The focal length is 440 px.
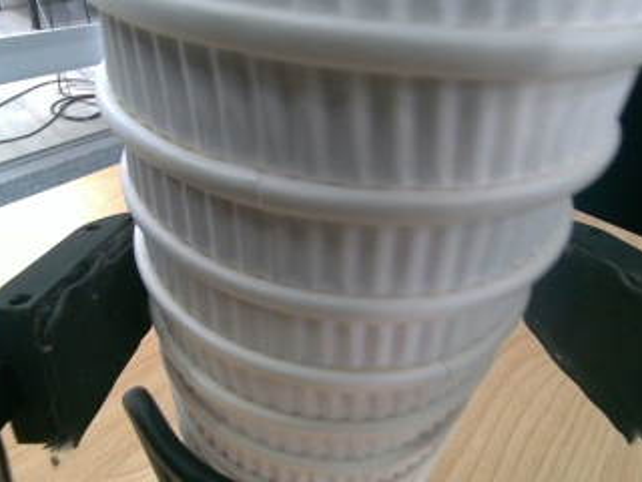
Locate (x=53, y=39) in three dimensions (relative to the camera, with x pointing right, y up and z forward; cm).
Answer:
(-94.3, 70.9, 149.3)

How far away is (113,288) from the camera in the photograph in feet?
0.263

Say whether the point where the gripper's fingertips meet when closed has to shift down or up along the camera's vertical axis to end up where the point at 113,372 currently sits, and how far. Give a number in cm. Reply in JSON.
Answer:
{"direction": "down", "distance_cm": 2.3}

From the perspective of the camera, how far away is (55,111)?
6.087ft

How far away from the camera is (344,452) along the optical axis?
0.245ft

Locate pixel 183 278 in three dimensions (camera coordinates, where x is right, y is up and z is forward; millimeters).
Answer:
(-20, -5, 62)

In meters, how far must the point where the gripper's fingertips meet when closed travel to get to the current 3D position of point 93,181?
0.368

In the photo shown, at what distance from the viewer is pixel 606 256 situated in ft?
0.262

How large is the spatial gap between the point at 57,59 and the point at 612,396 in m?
1.897

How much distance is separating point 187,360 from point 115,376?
0.067 feet

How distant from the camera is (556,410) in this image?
0.259 metres

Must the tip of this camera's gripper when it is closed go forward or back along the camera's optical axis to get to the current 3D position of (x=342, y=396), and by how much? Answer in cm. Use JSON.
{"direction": "back", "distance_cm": 4.7}

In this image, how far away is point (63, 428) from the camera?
0.069m

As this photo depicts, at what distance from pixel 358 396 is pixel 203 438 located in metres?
0.036

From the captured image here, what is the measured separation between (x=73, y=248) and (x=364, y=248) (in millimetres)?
59

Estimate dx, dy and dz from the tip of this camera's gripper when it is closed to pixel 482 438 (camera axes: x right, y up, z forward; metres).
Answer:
(0.082, -0.107, 0.130)

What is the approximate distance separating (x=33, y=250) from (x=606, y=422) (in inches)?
15.94

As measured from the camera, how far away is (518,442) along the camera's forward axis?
0.792 feet

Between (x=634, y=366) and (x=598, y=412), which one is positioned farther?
(x=598, y=412)

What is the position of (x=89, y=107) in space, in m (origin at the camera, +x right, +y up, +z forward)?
(-1.048, 0.603, 1.928)

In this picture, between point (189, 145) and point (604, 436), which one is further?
point (604, 436)

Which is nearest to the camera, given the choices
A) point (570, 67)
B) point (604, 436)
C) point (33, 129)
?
point (570, 67)

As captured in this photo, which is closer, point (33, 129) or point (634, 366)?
point (634, 366)

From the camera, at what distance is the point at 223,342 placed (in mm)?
63

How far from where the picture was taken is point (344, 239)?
1.96 inches

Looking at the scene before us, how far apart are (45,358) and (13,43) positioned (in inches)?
71.01

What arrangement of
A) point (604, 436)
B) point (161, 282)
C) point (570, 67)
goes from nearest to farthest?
point (570, 67)
point (161, 282)
point (604, 436)
